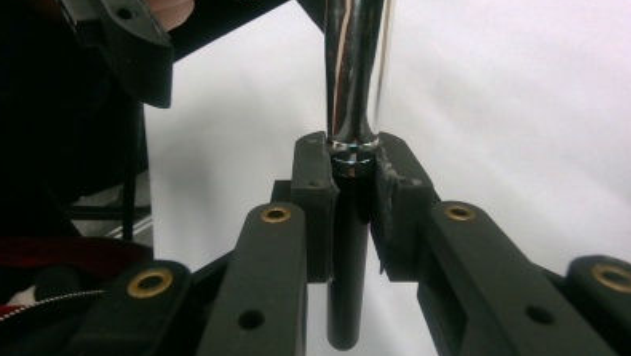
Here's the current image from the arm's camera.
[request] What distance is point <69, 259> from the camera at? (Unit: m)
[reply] Somewhere near 0.304 m.
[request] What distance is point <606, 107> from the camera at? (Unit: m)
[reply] Somewhere near 0.187 m.
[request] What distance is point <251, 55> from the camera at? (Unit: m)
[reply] Somewhere near 0.387 m.
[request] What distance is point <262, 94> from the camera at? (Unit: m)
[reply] Somewhere near 0.328 m.
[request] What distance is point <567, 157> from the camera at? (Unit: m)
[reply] Somewhere near 0.177 m.
